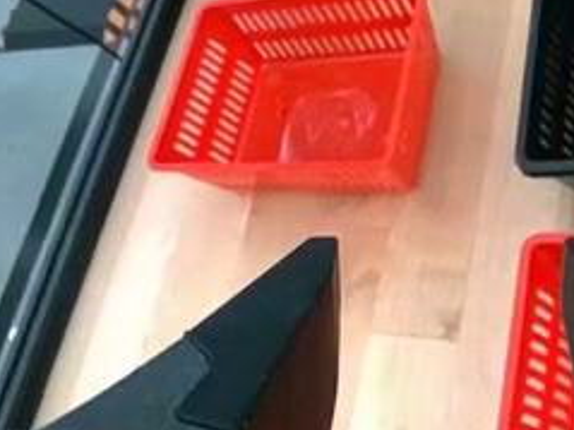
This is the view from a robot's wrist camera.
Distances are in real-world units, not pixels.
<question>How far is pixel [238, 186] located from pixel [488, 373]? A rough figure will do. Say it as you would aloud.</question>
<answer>Eighteen centimetres</answer>
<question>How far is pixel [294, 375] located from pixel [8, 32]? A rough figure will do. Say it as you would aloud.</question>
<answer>Two hundred forty-eight centimetres</answer>
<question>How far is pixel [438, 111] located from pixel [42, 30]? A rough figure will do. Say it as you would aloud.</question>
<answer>Two hundred five centimetres</answer>
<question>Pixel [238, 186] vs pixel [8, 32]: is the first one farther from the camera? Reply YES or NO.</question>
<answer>NO</answer>
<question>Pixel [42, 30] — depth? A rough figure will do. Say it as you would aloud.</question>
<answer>Two hundred twenty-six centimetres</answer>
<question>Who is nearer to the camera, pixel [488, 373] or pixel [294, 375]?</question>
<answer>Pixel [294, 375]</answer>
